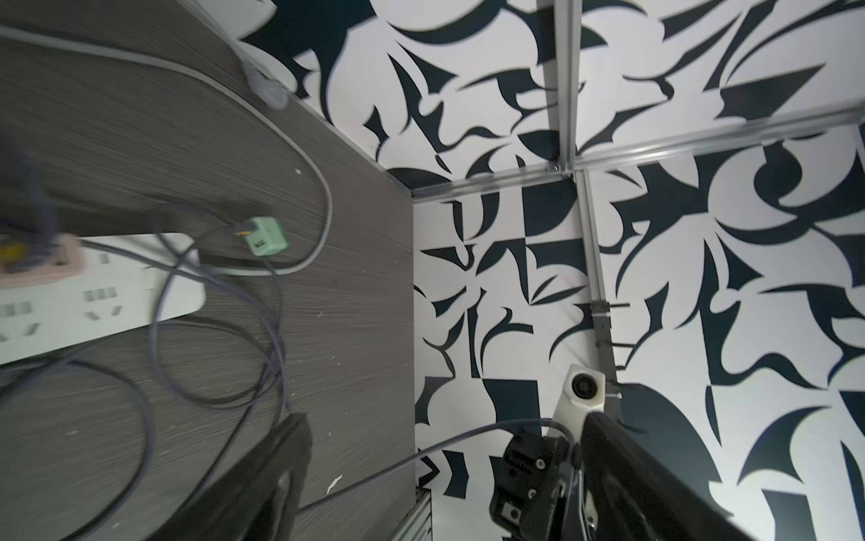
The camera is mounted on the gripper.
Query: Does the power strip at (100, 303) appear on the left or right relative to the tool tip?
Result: Left
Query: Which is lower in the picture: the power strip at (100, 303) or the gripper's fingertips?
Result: The gripper's fingertips
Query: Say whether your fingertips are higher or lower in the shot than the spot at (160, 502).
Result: Higher
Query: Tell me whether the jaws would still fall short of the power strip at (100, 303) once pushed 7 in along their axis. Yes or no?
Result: No
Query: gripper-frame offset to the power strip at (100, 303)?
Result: 10.3 in to the left, 1.7 in down and 5.1 in forward
